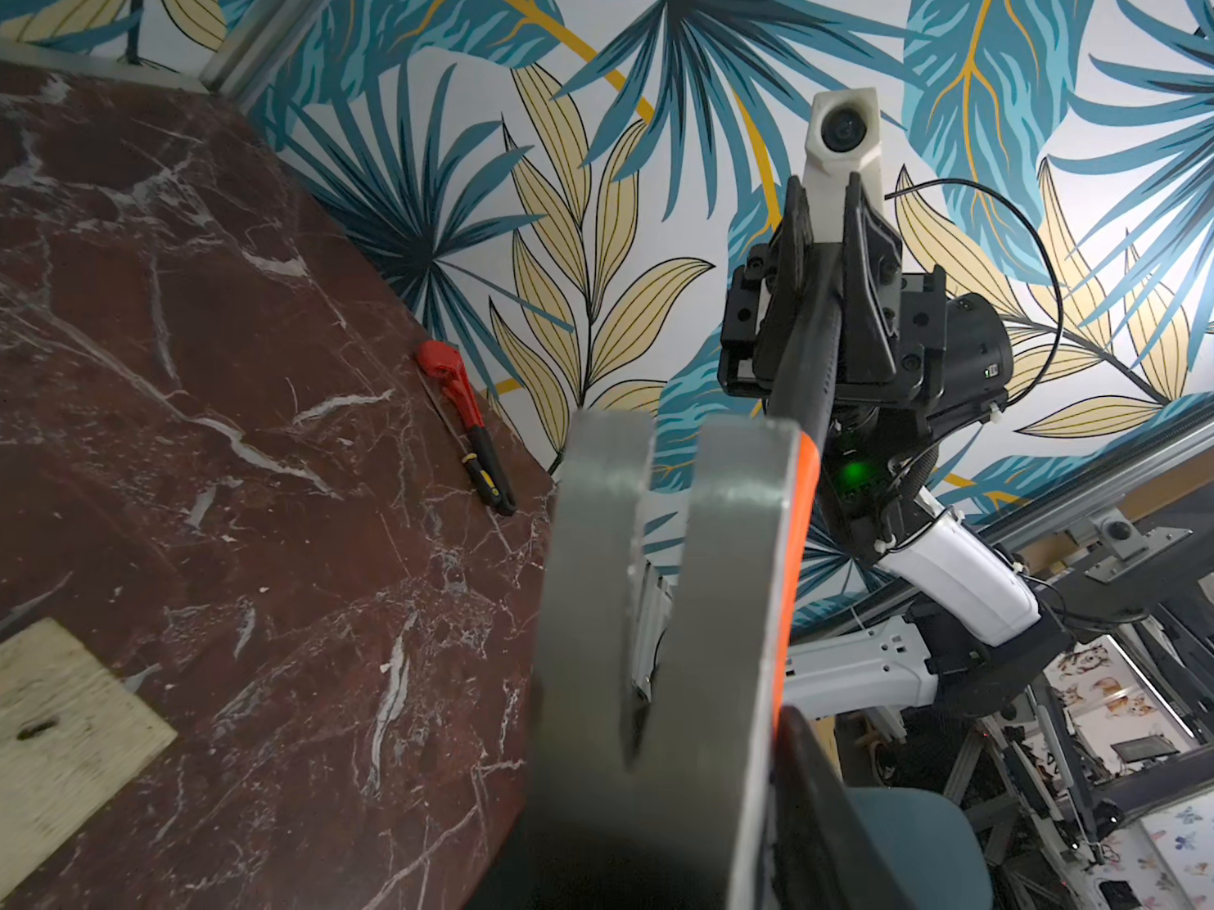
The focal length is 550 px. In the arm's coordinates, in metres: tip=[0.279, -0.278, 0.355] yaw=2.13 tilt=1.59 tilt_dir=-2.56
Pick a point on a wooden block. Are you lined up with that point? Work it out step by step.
Wooden block: at (32, 693)
Spot straight below the gripper: below the image
Offset right in the image ≈ -0.085 m
Offset up in the image ≈ 0.106 m
Image right, in the arm's axes = (cos(yaw), sin(yaw)) = (cos(2.13), sin(2.13)) = (-0.531, 0.848)
Image up, in the arm's axes = (-sin(yaw), cos(yaw)) = (-0.848, -0.531)
Move = offset right · image right + offset up · image up = -0.085 · (-0.531, 0.848) + 0.106 · (-0.848, -0.531) = (-0.045, -0.128) m
Target = tip + move = (0.279, -0.278) + (-0.045, -0.128) = (0.234, -0.406) m
Distance to move = √((-0.045)² + (-0.128)²) = 0.136 m
Lined up (within 0.02 m)? 0.136 ≥ 0.02, so no
